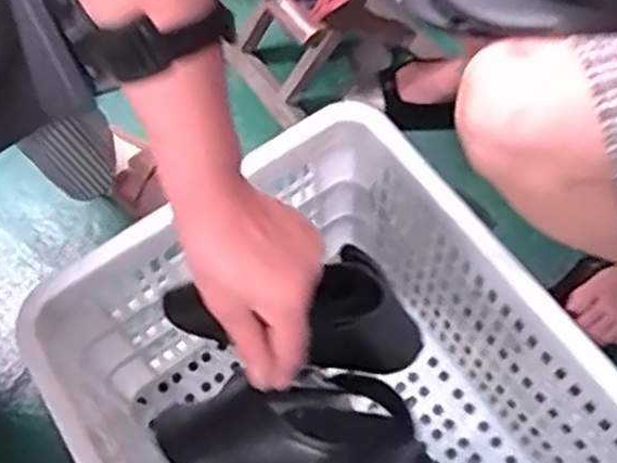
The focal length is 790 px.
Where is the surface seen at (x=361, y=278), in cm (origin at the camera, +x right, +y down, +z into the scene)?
(3.8, 2.9, 55.4)

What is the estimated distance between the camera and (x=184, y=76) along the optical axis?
0.404 meters

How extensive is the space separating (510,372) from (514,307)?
0.118m

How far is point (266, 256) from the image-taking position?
0.459 meters

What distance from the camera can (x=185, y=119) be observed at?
0.424 meters

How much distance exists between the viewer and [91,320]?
0.715m

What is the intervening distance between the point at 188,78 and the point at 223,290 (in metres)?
0.133

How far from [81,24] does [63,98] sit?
42mm

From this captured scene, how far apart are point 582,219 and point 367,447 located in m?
0.232

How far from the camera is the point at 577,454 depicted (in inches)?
28.90

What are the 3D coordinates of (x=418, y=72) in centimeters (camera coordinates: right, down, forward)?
(14.5, -21.2, 101.2)

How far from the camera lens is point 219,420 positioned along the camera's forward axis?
1.730ft

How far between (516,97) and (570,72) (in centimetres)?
3.8

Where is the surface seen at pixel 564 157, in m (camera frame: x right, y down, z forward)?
(0.175, -0.052, 0.529)

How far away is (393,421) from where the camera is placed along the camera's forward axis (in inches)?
20.57

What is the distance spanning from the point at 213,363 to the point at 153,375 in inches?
2.55

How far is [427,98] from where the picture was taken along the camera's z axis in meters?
0.999

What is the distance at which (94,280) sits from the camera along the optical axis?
670mm
